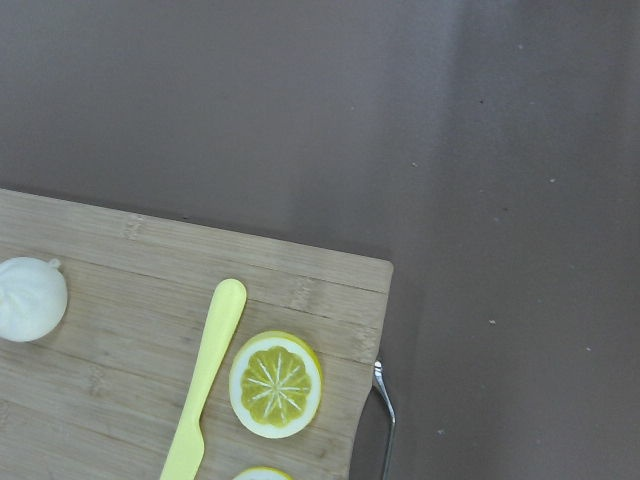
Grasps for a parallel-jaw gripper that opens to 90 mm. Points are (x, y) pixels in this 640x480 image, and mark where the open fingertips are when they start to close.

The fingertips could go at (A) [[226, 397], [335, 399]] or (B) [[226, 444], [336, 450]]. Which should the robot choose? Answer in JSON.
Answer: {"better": "A", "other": "slips"}

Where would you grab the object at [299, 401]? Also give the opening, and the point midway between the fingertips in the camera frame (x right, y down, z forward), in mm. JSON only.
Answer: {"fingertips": [[251, 320], [309, 444]], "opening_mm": 84, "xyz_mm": [-26, 90, 292]}

